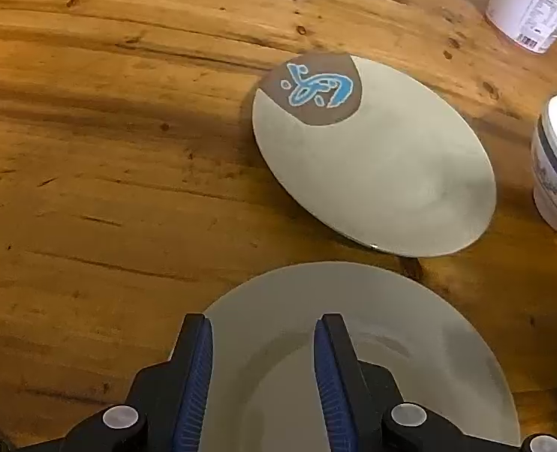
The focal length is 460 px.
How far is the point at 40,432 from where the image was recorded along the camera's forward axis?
0.468 feet

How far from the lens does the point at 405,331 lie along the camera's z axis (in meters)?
0.19

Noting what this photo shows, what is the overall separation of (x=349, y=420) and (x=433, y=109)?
250mm

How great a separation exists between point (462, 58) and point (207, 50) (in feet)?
0.78

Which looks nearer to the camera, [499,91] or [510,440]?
[510,440]

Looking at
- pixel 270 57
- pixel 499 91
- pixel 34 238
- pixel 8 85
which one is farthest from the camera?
pixel 499 91

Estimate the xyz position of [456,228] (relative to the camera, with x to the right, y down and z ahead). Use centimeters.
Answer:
(9.4, 0.2, 23.2)

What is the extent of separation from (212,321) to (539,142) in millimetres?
221

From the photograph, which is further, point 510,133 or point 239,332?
point 510,133

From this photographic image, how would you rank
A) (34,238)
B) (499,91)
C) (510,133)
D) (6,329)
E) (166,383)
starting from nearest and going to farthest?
(166,383), (6,329), (34,238), (510,133), (499,91)

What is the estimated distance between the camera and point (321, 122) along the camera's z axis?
10.14 inches

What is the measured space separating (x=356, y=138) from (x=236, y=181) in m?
0.08

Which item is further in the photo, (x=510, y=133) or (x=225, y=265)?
(x=510, y=133)

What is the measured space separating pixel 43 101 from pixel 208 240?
0.13 m

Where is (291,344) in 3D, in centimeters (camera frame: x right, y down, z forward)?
(0.5, 4.8, 18.2)

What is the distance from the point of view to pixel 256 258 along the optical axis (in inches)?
8.25

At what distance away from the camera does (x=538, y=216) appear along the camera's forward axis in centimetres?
28.3

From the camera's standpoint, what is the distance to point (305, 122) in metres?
0.25

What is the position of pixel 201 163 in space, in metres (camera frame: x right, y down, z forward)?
(-0.039, -0.032, 0.232)

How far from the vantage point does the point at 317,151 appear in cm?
24.5

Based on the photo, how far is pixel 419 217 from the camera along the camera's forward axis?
0.24m

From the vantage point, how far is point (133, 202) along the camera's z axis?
0.686 ft

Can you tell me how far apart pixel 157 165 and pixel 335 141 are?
9.9 centimetres
